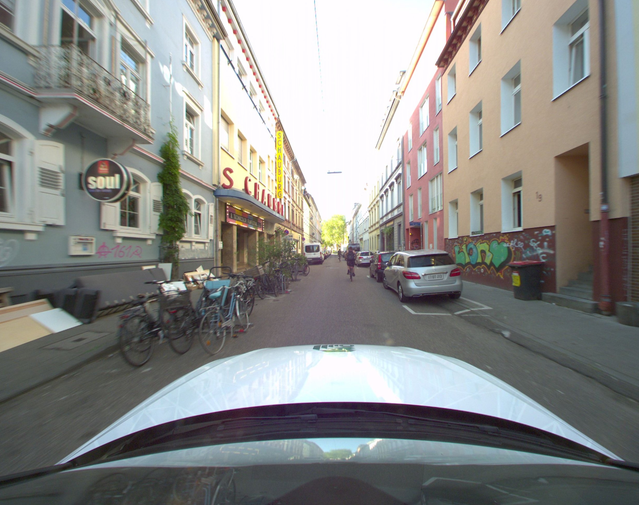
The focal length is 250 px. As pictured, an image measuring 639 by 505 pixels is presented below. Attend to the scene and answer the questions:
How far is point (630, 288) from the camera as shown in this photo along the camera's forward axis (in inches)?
186

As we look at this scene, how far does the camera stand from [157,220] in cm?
861

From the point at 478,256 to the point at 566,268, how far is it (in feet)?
11.5

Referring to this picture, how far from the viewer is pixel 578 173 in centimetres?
625

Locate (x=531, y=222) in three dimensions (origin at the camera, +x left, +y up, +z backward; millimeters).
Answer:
(-6185, 852, -7035)

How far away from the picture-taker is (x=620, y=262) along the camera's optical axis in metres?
4.83

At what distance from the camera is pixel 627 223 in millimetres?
4787

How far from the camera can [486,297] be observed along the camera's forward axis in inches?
284

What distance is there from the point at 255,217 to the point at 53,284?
530 inches

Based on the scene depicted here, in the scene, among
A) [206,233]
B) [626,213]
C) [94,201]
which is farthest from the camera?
[206,233]

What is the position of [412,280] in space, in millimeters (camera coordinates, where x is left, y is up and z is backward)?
(-2689, -773, -7080)

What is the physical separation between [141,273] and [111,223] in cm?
147

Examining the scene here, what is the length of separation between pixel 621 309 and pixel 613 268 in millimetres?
945

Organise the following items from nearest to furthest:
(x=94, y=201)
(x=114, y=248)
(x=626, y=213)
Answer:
(x=626, y=213)
(x=94, y=201)
(x=114, y=248)

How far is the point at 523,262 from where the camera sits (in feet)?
21.7

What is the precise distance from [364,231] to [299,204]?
51.9 feet

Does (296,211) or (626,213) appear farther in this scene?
(296,211)

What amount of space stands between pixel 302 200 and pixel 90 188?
40.3m

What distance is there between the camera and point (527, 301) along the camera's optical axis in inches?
253

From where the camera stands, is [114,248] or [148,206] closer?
[114,248]

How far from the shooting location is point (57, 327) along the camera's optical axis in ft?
15.9

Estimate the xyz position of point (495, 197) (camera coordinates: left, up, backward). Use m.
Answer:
(-6.29, 1.91, -8.66)

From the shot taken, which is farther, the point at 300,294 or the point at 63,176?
the point at 300,294
